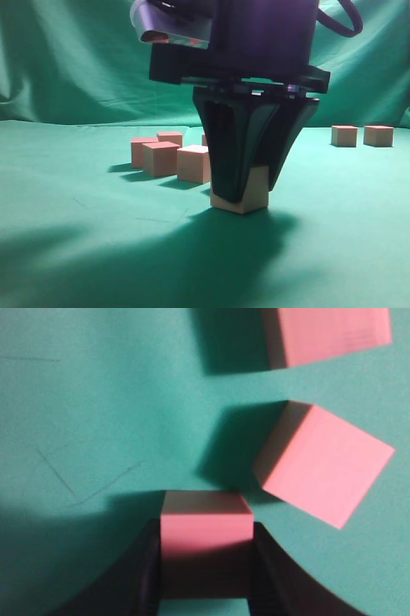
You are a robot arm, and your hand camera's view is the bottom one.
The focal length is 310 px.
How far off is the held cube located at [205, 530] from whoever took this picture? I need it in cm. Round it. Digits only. 10
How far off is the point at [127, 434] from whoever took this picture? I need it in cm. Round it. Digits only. 13
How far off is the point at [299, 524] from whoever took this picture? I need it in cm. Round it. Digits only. 13
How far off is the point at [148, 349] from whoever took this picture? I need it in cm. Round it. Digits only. 12
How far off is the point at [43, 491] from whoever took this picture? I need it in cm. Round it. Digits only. 13
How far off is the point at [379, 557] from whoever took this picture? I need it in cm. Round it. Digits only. 14
